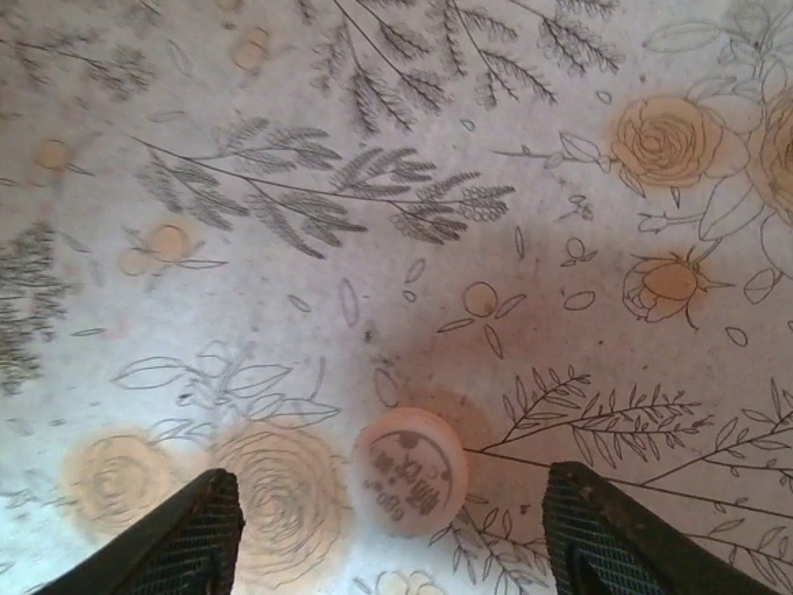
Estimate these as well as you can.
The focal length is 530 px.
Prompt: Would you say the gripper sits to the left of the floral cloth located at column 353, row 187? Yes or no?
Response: No.

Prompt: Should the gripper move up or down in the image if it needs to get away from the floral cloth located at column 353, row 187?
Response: Down.

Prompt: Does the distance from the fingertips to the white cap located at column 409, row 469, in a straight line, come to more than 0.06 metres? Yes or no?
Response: No.

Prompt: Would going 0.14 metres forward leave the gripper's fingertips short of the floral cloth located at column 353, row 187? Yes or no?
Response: No.

